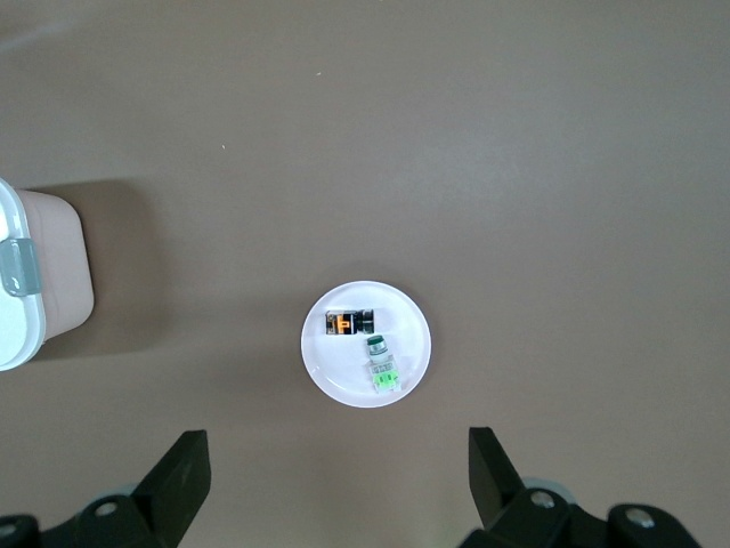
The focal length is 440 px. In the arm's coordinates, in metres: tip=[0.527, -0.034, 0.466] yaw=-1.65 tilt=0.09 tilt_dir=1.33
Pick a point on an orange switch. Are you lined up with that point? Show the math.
Orange switch: at (350, 323)
Spot straight below the gripper: (384, 284)
Offset right in the image: about -0.046 m
Offset up in the image: about -0.051 m
Image right, in the arm's axes = (cos(yaw), sin(yaw)) = (cos(-1.65), sin(-1.65)) = (-0.079, -0.997)
Image up, in the arm's axes = (-sin(yaw), cos(yaw)) = (0.997, -0.079)
Move = offset right * image right + offset up * image up = -0.046 * (-0.079, -0.997) + (-0.051) * (0.997, -0.079) = (-0.047, 0.050) m
Target = tip + move = (0.527, -0.034) + (-0.047, 0.050) = (0.480, 0.016) m
Length of the move = sqrt((-0.047)^2 + 0.050^2) = 0.069 m
Lined up (within 0.02 m)? 0.069 >= 0.02, so no
